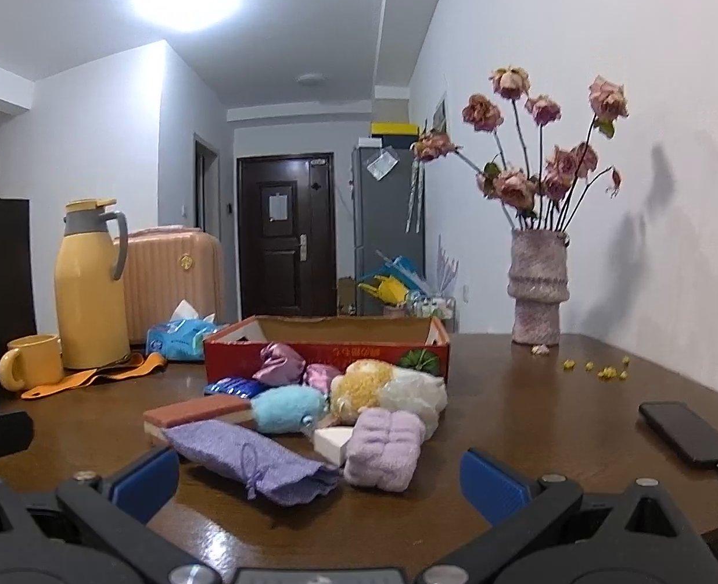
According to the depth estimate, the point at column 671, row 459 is 0.3 m from the camera.
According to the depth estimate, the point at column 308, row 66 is 3.7 m from the camera.
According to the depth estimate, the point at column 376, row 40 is 3.2 m from the camera.
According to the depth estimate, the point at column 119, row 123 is 2.8 m from the camera.
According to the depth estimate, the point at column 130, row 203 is 2.8 m from the camera.
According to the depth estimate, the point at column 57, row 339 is 0.6 m from the camera.
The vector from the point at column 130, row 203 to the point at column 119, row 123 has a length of 0.7 m.
